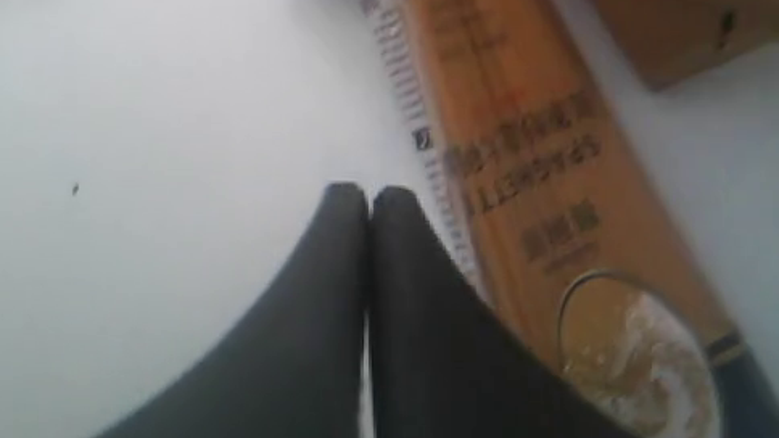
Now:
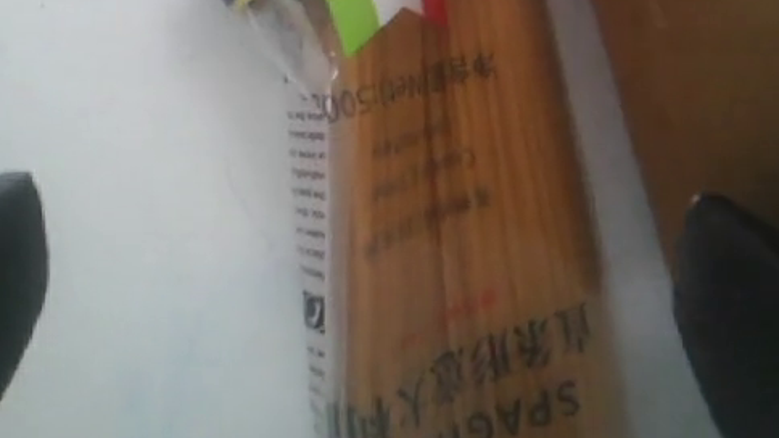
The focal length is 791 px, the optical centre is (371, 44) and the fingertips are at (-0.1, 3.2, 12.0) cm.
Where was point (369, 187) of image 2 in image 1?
[431, 29]
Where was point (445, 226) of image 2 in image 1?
[482, 52]
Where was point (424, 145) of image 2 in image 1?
[457, 8]
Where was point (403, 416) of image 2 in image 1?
[488, 153]
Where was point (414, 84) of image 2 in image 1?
out of view
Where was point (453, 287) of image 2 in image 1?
[498, 87]
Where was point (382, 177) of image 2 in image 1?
[437, 24]
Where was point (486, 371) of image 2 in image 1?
[535, 133]
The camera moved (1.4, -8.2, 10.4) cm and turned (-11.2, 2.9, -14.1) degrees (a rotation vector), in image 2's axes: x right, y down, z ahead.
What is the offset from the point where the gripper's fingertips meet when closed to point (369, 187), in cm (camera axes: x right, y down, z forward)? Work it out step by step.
Match in image 1: (431, 29)
Lens distortion: small
With the camera's turn undone = (431, 29) rotated by (11.2, -2.9, 14.1) degrees = (413, -116)
Parallax in y = -116 − 187 = -303 px
Pixels from centre = -116 − 44 = -160 px
Depth = (focal length × move down − pixels from centre × move ahead) ÷ parallax = (791 × (-8.2) − (-160) × 10.4) ÷ (-303) = (-6486.2 − (-1664)) ÷ (-303) = -4822.2 ÷ (-303) = 15.9 cm
Right of the camera = (x − centre x) × depth ÷ focal length = (369 − 371) × 15.9 ÷ 791 = 0.0 cm
Down from the camera = (y − centre y) × depth ÷ focal length = (187 − 44) × 15.9 ÷ 791 = 2.9 cm
From the fingertips = (right, down, depth) − fingertips = (0.0, 2.9, 15.9) − (-0.1, 3.2, 12.0) = (0.1, -0.3, 3.9) cm
Between the fingers? no
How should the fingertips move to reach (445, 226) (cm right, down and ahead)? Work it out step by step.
Match in image 1: (482, 52)
Lens distortion: small
With the camera's turn undone = (482, 52) rotated by (11.2, -2.9, 14.1) degrees = (457, -80)
Parallax in y = -80 − 226 = -306 px
Pixels from centre = -80 − 44 = -124 px
Depth = (focal length × move down − pixels from centre × move ahead) ÷ parallax = (791 × (-8.2) − (-124) × 10.4) ÷ (-306) = (-6486.2 − (-1289.6)) ÷ (-306) = -5196.6 ÷ (-306) = 17.0 cm
Right of the camera = (x − centre x) × depth ÷ focal length = (445 − 371) × 17.0 ÷ 791 = 1.6 cm
Down from the camera = (y − centre y) × depth ÷ focal length = (226 − 44) × 17.0 ÷ 791 = 3.9 cm
From the fingertips = (right, down, depth) − fingertips = (1.6, 3.9, 17.0) − (-0.1, 3.2, 12.0) = (1.7, 0.7, 5.0) cm
Between the fingers? no
